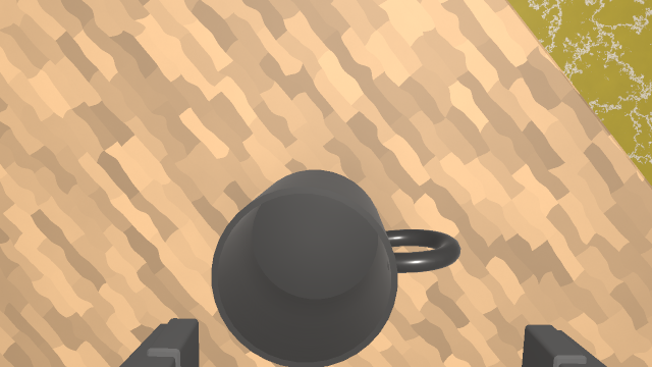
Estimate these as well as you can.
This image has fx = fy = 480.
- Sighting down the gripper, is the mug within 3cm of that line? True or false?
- false
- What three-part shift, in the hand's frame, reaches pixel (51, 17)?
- 17.7cm left, 11.3cm up and 20.5cm forward
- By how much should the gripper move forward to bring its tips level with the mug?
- roughly 18.9cm
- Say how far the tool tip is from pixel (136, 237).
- roughly 23.9cm
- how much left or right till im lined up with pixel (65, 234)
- 17.6cm left
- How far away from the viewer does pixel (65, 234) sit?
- roughly 31.3cm
